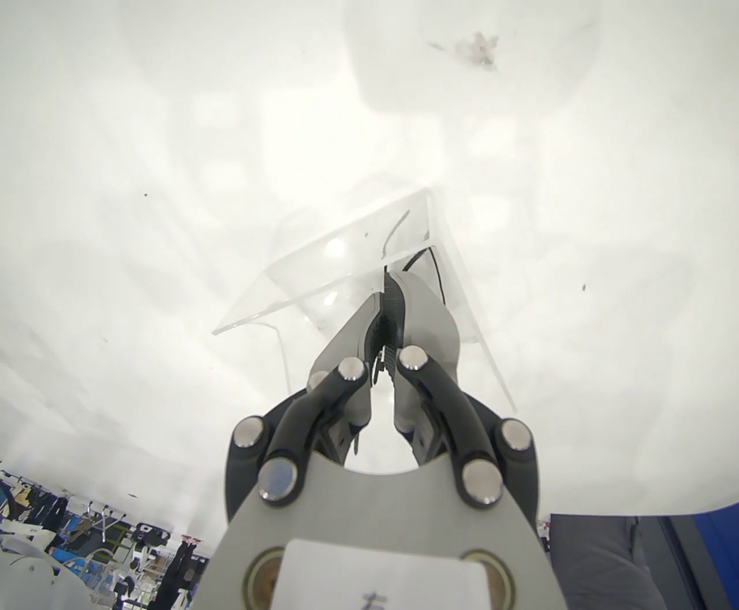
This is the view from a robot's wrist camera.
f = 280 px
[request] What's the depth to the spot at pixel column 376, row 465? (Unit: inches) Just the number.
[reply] 10.3
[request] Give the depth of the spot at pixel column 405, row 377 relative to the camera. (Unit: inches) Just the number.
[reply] 3.4
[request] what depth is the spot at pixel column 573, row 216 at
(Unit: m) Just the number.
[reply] 0.104
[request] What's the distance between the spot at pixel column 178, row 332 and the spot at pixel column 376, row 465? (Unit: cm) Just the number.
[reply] 21.0
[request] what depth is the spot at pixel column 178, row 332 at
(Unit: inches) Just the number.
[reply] 6.8
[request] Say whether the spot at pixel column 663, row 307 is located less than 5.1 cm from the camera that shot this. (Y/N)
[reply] N
